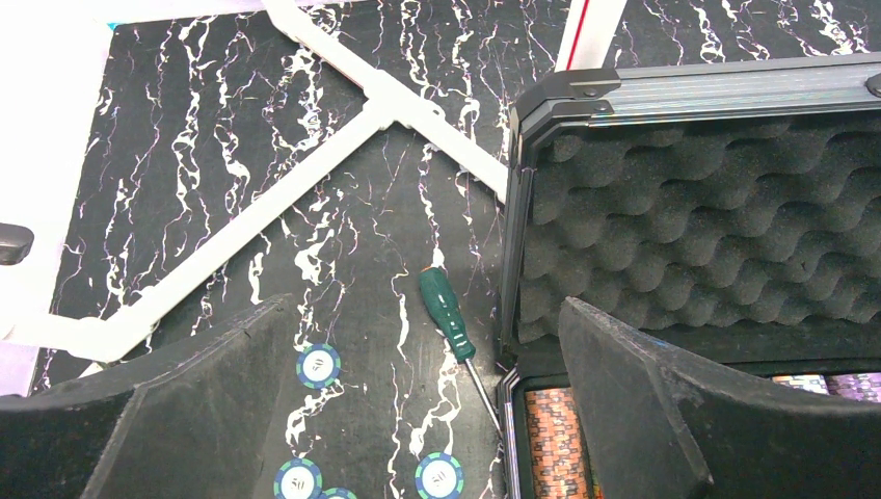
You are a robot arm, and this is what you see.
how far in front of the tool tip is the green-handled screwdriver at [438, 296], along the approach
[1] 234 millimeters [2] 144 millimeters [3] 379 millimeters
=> 2
